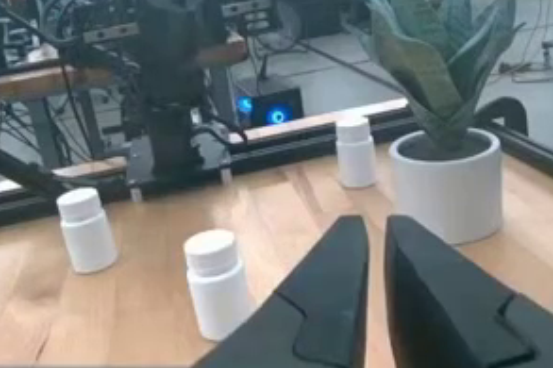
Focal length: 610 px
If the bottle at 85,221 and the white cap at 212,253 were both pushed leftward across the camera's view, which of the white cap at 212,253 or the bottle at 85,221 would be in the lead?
The bottle
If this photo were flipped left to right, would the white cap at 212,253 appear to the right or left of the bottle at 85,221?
Left
